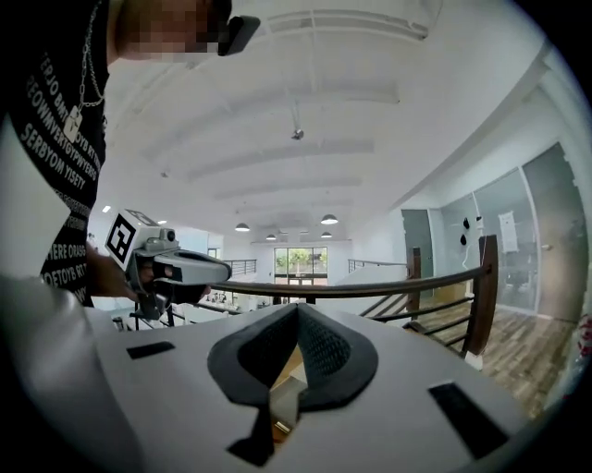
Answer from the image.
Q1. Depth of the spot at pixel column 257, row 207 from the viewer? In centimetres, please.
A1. 619.6

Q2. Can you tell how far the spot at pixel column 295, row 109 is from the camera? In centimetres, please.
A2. 203.3

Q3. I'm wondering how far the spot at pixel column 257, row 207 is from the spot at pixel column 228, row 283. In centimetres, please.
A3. 564.3

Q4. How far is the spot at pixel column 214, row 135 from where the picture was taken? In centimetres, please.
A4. 245.0

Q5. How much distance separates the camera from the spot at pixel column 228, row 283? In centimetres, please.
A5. 96.0

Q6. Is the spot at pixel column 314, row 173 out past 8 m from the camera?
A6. Nope.

